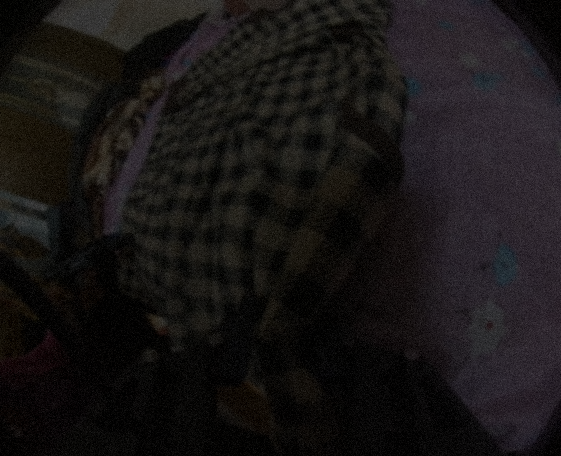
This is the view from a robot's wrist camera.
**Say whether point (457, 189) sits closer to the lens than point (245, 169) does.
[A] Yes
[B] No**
A

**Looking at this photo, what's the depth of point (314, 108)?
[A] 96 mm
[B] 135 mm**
B

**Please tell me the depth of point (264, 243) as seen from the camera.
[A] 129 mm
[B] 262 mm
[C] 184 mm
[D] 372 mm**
A

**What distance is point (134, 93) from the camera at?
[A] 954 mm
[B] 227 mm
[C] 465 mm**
C

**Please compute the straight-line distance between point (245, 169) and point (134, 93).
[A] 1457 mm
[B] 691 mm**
B

